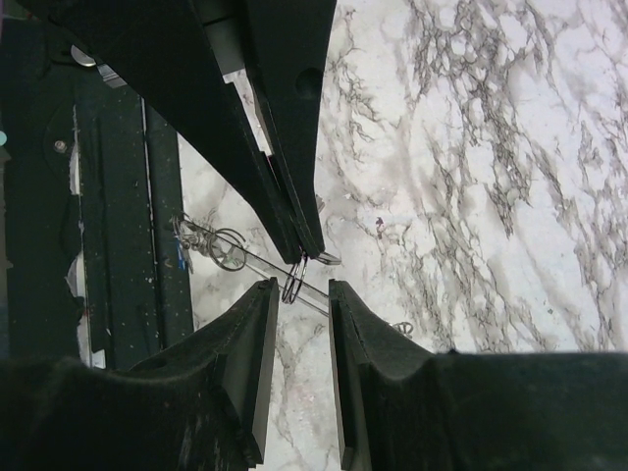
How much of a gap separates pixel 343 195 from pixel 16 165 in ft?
1.055

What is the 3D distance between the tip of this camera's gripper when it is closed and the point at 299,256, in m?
0.014

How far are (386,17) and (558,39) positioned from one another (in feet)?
0.879

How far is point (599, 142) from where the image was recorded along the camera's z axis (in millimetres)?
533

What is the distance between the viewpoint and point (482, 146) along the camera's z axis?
1.588ft

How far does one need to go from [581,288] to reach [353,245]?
1.014ft

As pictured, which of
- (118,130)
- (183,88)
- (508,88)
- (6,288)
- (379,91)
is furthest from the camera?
(508,88)

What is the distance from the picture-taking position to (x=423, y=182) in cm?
45.6

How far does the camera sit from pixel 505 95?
19.95 inches

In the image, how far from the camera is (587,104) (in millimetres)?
539

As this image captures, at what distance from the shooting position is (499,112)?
0.499m

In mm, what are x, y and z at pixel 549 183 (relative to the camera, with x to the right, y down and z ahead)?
(304, -73, 500)

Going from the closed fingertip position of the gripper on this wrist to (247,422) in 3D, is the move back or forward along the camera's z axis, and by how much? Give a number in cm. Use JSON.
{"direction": "back", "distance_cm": 5.7}

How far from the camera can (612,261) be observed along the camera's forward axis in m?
0.505

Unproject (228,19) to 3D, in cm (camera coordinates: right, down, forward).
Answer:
(-2.1, -5.2, 9.1)

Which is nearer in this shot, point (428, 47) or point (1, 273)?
point (1, 273)

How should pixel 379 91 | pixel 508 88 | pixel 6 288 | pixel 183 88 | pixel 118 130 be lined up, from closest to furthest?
pixel 183 88, pixel 6 288, pixel 118 130, pixel 379 91, pixel 508 88

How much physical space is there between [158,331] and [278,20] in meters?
0.345

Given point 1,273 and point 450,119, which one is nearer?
point 1,273

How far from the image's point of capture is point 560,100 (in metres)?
0.528

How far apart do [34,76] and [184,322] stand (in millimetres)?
283

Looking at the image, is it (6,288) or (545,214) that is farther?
(545,214)

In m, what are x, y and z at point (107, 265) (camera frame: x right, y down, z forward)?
(-0.199, 0.026, 0.363)

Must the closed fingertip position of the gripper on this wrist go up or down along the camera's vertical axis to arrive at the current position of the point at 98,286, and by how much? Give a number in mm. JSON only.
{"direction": "down", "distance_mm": 25}

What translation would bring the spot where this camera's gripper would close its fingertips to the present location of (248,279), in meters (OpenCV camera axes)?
(-0.064, 0.022, 0.243)

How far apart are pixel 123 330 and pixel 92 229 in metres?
0.101

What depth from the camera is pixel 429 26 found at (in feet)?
1.625
